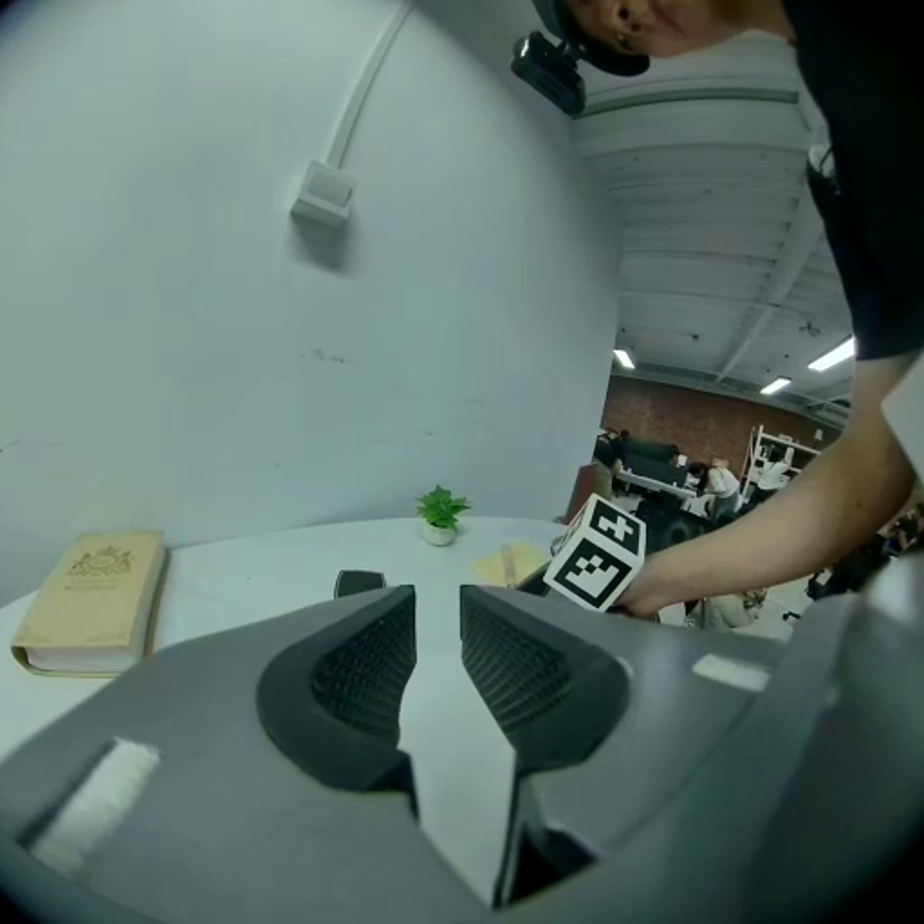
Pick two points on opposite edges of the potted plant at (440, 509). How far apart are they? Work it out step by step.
Physical size ≈ 9.9 cm
Endpoints: (426, 539), (449, 492)
Apparent size = √((449 - 426)² + (539 - 492)²) = 52 px
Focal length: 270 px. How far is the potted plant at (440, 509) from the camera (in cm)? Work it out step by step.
Depth = focal length · physical size / apparent size = 270 · 9.9 / 52 = 51.4 cm
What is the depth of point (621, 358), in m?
4.35
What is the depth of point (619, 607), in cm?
22.9
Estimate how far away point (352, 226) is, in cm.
38.4
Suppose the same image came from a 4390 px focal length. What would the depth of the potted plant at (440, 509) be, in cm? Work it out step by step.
Depth = focal length · physical size / apparent size = 4390 · 9.9 / 52 = 835.8 cm
